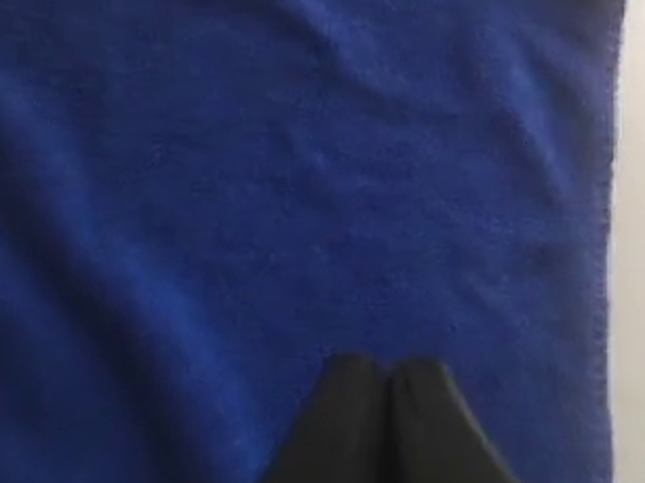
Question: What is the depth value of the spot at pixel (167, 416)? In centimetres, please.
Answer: That's 28.4cm.

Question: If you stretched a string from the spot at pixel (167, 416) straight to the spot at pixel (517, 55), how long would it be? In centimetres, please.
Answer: 15.6cm or so.

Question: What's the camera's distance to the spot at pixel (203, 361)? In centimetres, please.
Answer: The spot at pixel (203, 361) sits about 29.0cm away.

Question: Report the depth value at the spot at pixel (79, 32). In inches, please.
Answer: Roughly 12.4in from the viewpoint.

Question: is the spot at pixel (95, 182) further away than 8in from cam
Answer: Yes

